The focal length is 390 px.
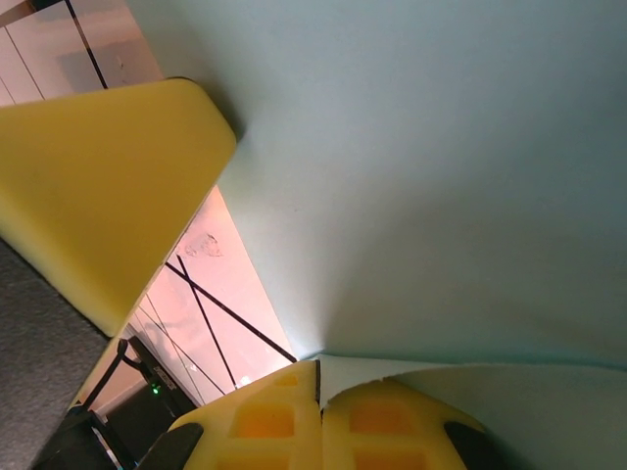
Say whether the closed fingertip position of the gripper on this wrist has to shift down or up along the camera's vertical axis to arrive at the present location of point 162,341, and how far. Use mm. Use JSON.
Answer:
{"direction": "down", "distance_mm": 51}

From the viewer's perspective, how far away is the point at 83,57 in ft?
0.38

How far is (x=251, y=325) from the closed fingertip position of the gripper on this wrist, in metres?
0.04

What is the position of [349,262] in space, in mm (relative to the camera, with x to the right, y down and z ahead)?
(6, 4, 69)

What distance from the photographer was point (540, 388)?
0.172 ft

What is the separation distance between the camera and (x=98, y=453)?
361 mm

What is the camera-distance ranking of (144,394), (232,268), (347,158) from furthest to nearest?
(144,394) → (232,268) → (347,158)

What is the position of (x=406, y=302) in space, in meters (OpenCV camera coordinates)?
(0.015, 0.010, 0.063)

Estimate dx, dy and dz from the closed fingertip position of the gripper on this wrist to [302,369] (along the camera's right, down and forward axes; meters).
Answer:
(-0.004, -0.006, -0.010)

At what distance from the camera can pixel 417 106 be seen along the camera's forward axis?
0.143 ft

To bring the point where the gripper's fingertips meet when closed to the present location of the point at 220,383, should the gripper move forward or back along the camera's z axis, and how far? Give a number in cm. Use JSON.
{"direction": "forward", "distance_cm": 12.6}

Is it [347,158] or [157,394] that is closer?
[347,158]

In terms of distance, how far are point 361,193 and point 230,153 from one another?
0.03m

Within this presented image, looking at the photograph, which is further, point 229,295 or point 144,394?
point 144,394

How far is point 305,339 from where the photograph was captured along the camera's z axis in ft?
0.33

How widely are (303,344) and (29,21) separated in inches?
5.80

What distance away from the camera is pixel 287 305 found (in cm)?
9.7

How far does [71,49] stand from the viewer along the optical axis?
0.12 metres

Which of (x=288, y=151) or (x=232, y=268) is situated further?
(x=232, y=268)

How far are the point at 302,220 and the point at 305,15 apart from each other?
0.114ft

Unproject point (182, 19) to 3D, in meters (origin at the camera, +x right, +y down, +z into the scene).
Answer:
(-0.023, -0.039, 0.068)

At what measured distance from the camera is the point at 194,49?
70 mm

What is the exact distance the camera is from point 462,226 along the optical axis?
0.156 feet

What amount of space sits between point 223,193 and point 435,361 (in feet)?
0.19

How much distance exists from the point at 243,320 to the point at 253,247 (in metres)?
0.04

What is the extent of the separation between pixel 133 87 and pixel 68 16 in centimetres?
7.3

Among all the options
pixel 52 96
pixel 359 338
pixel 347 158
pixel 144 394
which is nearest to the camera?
pixel 347 158
